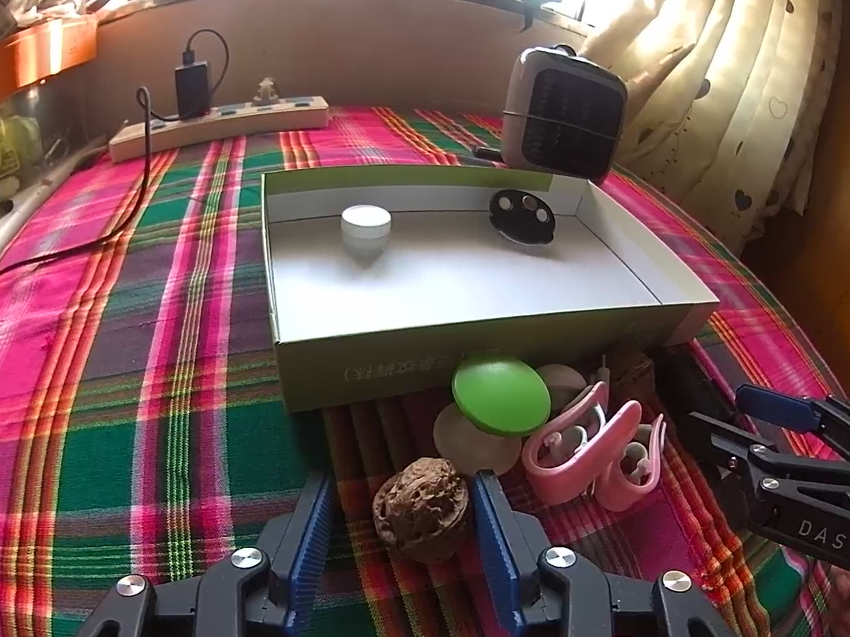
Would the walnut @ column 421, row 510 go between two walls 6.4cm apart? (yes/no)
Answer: yes
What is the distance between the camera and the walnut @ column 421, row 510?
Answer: approx. 10.1cm
